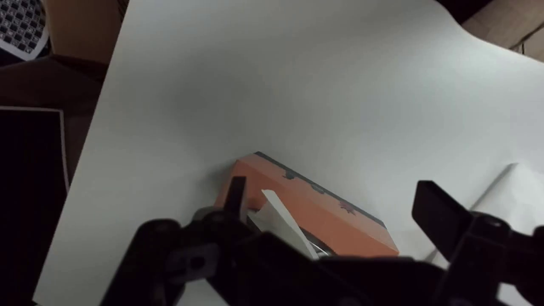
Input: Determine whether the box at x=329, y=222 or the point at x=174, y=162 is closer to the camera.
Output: box at x=329, y=222
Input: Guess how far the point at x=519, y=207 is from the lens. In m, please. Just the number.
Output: 0.46
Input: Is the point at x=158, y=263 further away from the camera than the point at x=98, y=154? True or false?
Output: false
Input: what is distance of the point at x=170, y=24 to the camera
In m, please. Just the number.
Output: 0.54
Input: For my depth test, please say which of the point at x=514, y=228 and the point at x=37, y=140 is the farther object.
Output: point at x=37, y=140
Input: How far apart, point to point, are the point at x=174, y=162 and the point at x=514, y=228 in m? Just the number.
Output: 0.55
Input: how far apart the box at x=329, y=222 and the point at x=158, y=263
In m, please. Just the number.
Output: 0.33
